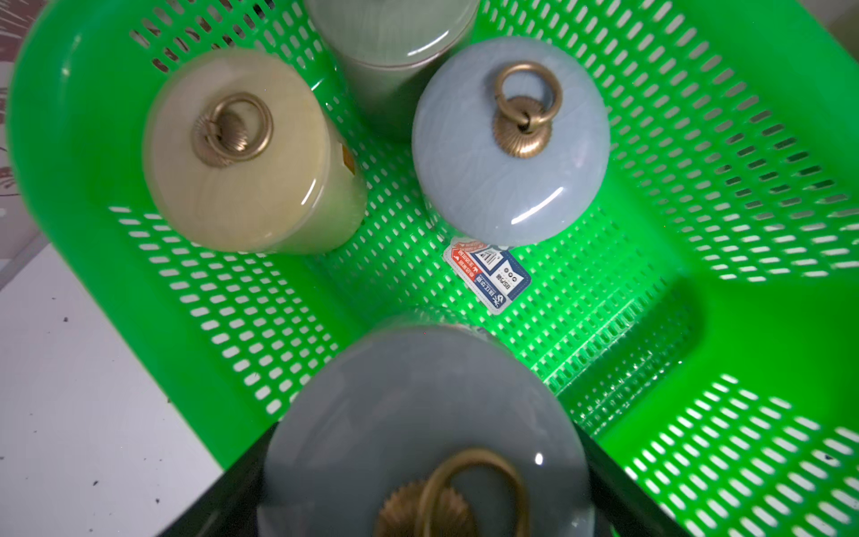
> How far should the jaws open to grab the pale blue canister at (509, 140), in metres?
0.078
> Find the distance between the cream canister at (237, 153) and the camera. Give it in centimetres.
11.5
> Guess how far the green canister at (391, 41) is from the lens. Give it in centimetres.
12.3
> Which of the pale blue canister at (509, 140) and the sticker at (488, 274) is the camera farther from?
sticker
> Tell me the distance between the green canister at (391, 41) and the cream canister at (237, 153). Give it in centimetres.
7.4
